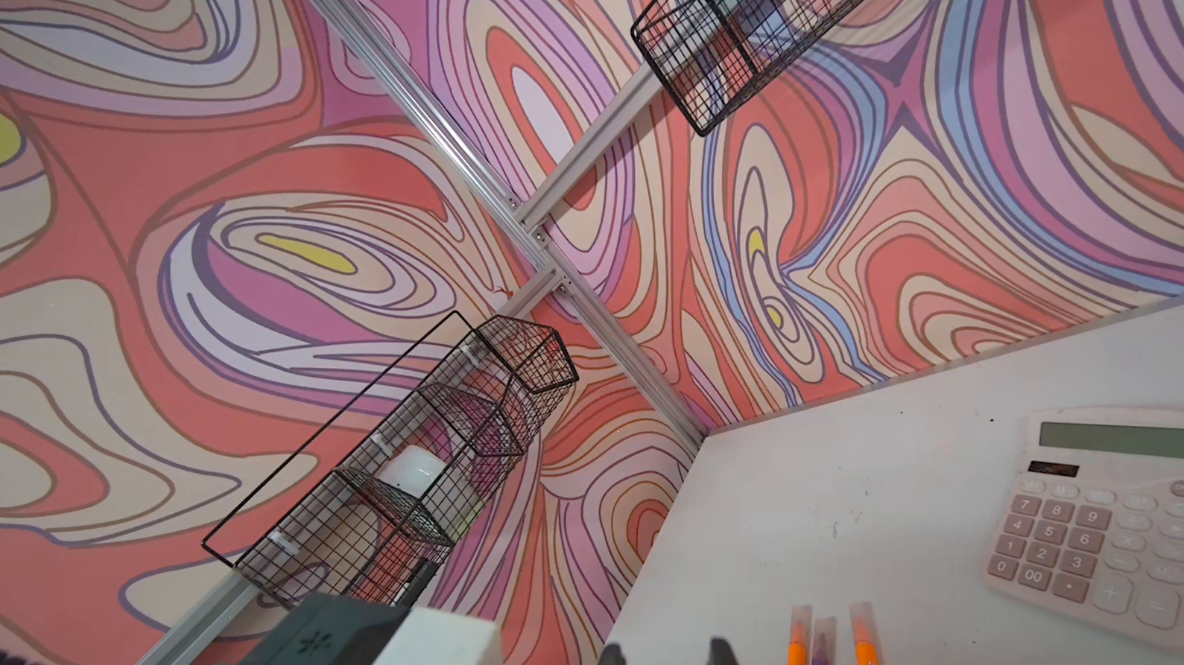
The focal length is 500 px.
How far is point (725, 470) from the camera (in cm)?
76.8
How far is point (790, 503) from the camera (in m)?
0.609
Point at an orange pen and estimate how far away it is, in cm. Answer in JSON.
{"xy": [863, 623], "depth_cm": 42.6}
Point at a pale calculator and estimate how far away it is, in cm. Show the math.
Position in the image: (1107, 537)
Endpoints: (1084, 619), (1144, 409)
Apparent size = sqrt((1144 - 1084)**2 + (619 - 409)**2) = 218 px
True size ~ 14.7 cm
Distance from the camera = focal length * true size / apparent size = 500 * 14.7 / 218 = 33.7 cm
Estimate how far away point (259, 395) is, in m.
0.547
